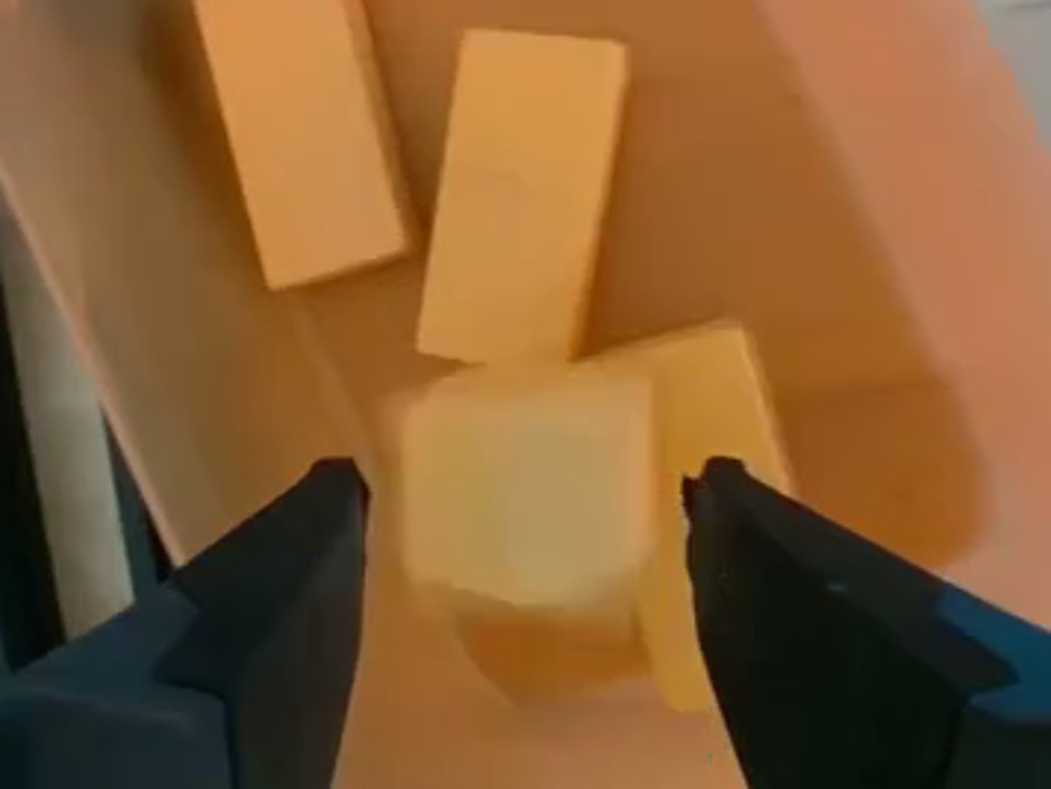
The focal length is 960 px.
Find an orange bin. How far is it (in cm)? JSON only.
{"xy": [840, 210], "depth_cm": 17.9}
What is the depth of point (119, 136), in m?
0.18
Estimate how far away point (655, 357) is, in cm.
15.9
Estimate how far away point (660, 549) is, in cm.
15.7
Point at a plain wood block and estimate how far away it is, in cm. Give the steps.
Location: (537, 95)
Endpoints: (498, 360), (547, 36)
Apparent size = √((547 - 498)² + (360 - 36)²) = 328 px
True size ≈ 5.9 cm
Depth = focal length · true size / apparent size = 960 · 5.9 / 328 = 17.3 cm
